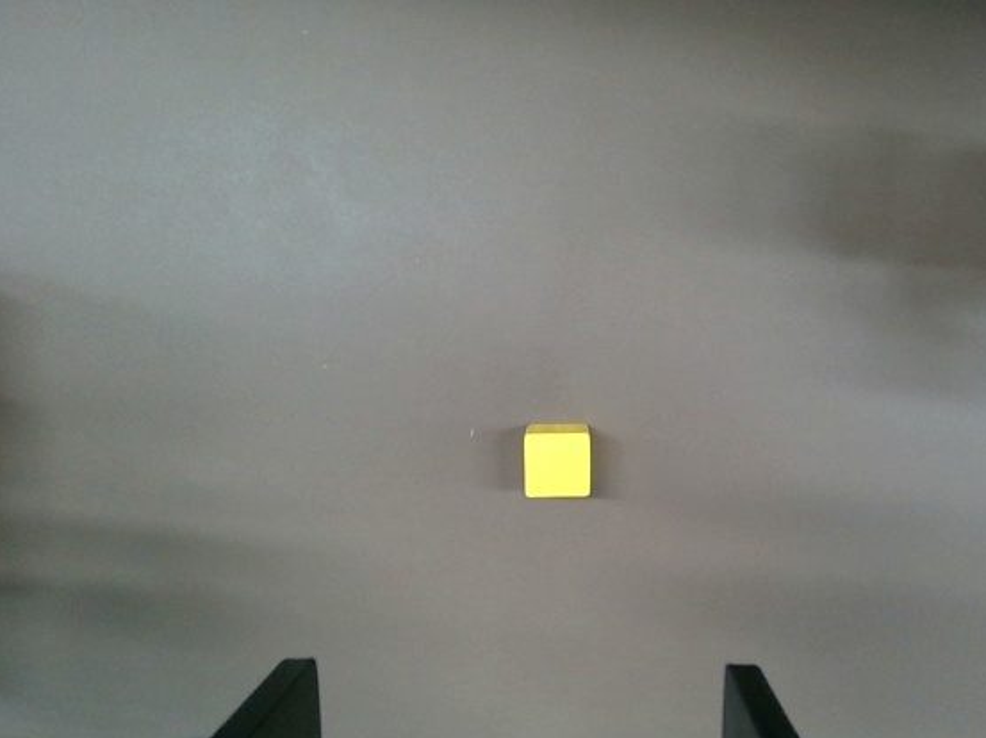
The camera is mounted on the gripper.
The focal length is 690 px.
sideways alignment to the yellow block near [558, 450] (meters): right by 0.003
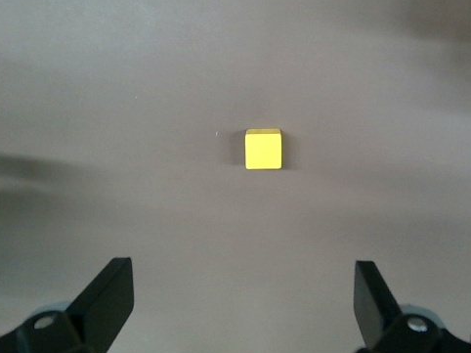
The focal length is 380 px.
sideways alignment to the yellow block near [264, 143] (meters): right by 0.003
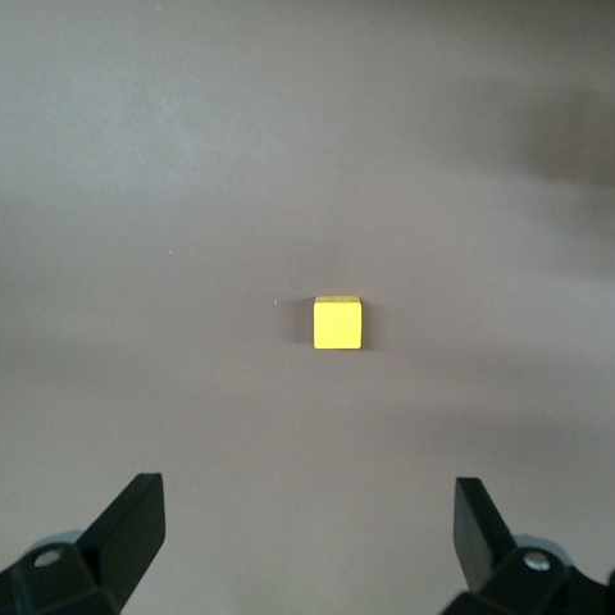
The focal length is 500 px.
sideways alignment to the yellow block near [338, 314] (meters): right by 0.006
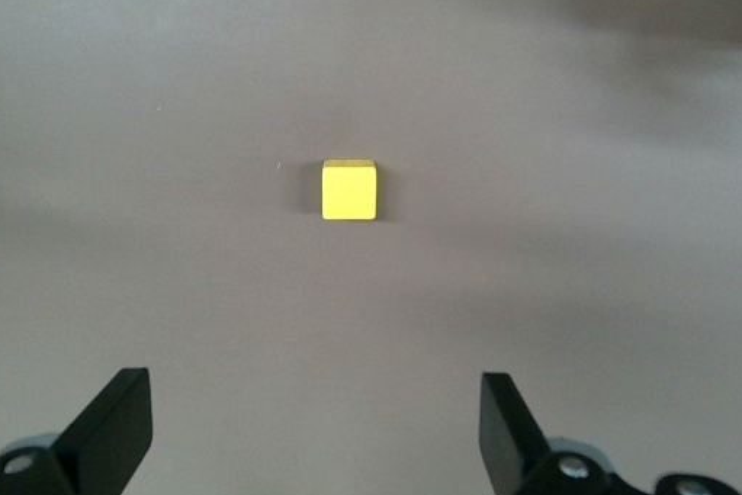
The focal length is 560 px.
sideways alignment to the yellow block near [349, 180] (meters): right by 0.006
